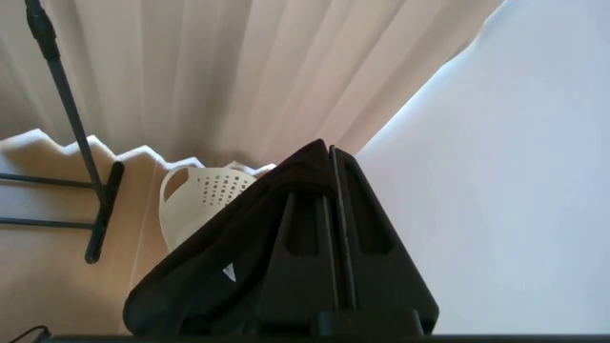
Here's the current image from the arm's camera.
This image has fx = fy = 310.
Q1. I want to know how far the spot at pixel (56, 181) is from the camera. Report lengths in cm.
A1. 110.9cm.

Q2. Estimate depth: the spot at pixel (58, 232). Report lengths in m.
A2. 1.048m.

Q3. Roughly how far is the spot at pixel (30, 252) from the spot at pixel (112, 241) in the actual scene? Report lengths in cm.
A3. 23.4cm.

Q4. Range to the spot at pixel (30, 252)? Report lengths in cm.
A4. 99.4cm.

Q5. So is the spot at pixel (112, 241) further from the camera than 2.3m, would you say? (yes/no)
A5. No.

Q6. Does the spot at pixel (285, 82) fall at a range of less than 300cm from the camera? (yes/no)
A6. Yes.

